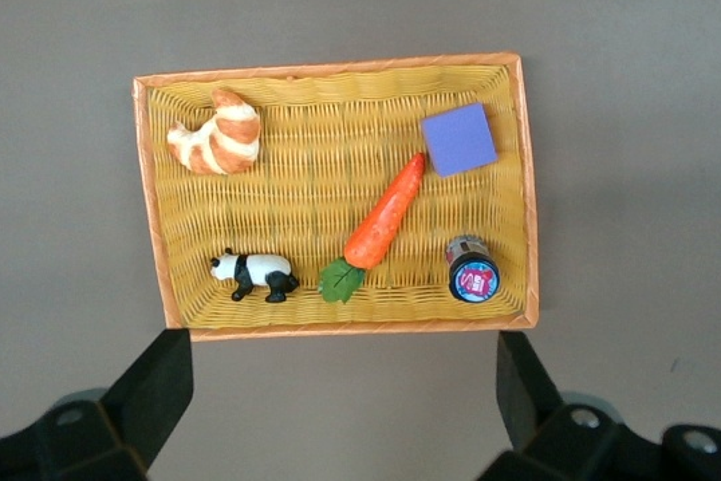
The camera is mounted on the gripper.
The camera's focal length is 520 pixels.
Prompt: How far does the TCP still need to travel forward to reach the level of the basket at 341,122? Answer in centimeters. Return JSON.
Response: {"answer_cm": 42.9}

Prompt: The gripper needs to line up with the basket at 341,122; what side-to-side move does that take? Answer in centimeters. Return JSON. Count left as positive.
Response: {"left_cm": 3.1}

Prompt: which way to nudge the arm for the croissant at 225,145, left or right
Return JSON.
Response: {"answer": "left"}

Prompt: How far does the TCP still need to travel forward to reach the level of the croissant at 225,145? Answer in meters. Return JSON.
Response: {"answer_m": 0.385}

